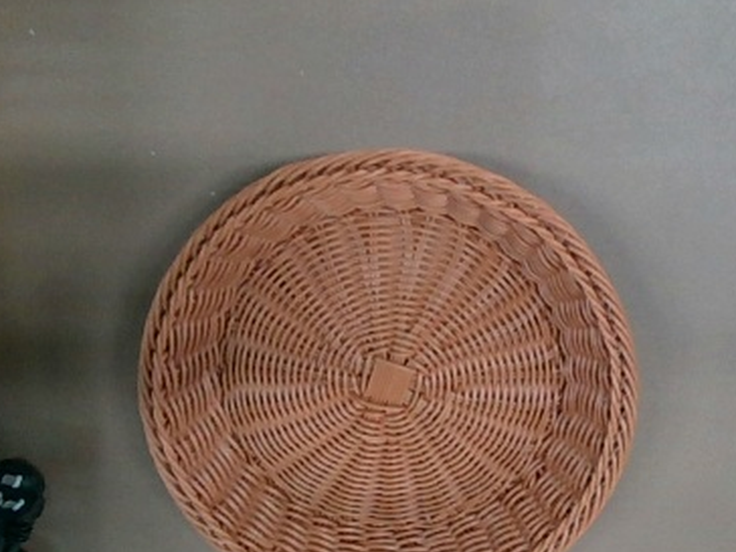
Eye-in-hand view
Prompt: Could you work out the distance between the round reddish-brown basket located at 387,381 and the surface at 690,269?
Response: 20.4 centimetres

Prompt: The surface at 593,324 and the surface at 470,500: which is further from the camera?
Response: The surface at 470,500

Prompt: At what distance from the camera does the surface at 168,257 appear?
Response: 50.5 centimetres

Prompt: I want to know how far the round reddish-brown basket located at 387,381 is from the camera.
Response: 49.6 centimetres

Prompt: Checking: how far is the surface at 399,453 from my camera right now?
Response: 50.7 centimetres

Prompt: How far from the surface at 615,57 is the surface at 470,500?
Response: 29.1 centimetres

